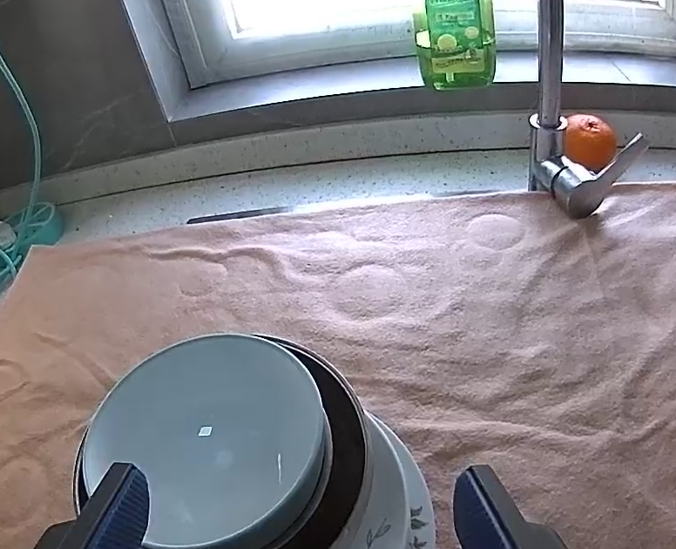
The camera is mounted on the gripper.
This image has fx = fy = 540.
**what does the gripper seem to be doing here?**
It seems to be handling a stack of dishes over a cloth by the sink, maybe picking them up or setting them down.

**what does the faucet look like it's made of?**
It looks like shiny, chrome-like metal.

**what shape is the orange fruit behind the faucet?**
It's round, roughly a sphere.

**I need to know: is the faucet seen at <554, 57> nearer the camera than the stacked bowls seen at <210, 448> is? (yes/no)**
No

